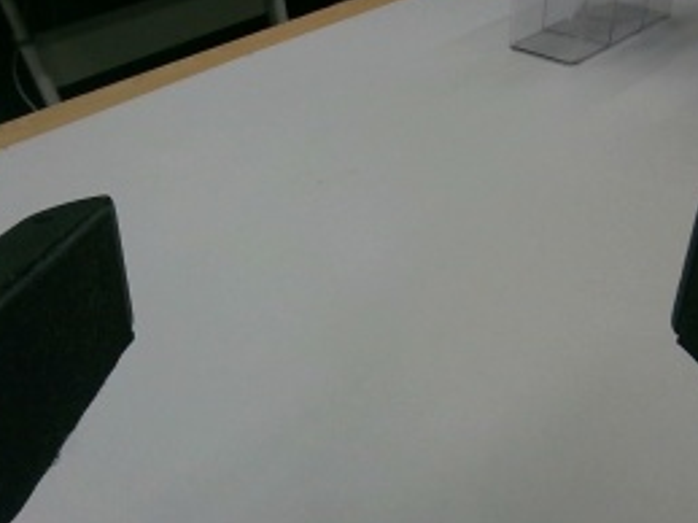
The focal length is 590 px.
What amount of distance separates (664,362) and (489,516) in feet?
0.29

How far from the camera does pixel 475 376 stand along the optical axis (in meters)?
0.22

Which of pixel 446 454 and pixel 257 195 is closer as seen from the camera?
pixel 446 454

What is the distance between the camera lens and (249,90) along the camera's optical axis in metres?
0.45

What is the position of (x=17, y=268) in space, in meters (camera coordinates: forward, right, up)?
(0.068, -0.038, -0.001)

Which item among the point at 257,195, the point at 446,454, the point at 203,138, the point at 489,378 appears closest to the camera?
the point at 446,454

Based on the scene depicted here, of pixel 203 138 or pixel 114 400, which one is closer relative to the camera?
pixel 114 400

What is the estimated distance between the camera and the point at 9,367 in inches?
2.54

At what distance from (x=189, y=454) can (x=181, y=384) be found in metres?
0.03

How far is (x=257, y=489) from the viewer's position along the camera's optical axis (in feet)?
0.65

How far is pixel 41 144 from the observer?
42.2 centimetres

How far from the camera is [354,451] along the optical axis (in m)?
0.20

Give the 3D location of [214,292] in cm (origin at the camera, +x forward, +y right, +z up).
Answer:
(27.7, -6.3, -1.5)

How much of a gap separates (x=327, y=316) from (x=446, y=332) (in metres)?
0.05

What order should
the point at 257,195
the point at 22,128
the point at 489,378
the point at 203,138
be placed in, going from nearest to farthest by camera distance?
1. the point at 489,378
2. the point at 257,195
3. the point at 203,138
4. the point at 22,128

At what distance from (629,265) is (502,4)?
37.8 cm

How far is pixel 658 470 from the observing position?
183mm

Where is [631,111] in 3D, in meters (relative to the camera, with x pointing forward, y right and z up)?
(0.353, 0.174, 0.092)

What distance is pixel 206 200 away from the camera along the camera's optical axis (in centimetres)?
33.8

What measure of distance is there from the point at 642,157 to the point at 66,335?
317 millimetres

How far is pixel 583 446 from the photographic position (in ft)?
0.63
